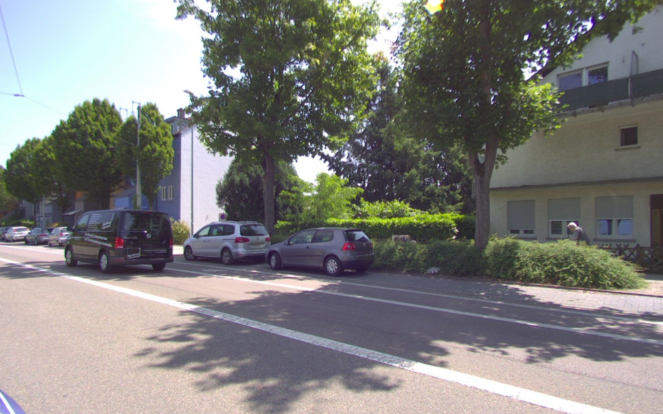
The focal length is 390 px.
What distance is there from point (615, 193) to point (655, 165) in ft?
5.19

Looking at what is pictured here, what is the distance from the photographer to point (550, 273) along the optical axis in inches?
405

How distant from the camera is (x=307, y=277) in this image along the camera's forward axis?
451 inches

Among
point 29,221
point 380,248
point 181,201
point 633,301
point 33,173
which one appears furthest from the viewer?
point 29,221

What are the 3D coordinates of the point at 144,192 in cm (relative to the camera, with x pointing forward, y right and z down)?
(3125, -1534, -114)

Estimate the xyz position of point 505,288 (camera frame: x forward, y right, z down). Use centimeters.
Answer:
(982, 433, 197)

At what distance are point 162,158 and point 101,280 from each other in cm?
2216

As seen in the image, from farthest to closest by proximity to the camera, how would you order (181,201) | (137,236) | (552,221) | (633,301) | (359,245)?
(181,201) > (552,221) > (359,245) > (137,236) > (633,301)

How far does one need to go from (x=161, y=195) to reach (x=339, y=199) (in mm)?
20429

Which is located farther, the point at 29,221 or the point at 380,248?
the point at 29,221

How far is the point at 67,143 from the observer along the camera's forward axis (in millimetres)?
34510

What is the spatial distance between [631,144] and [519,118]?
1070cm

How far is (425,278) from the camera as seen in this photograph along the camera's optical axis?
11528 mm

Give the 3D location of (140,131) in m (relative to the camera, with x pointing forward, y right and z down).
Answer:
(29.81, -14.88, -5.70)

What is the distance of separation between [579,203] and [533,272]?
342 inches

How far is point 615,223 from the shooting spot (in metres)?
16.1

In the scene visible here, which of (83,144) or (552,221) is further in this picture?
(83,144)

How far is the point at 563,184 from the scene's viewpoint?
16.4m

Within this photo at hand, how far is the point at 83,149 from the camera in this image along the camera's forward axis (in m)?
34.7

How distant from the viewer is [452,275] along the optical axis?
38.0 feet

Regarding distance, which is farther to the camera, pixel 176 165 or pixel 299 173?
pixel 176 165

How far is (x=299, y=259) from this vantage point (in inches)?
496

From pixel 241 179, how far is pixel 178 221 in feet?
40.6
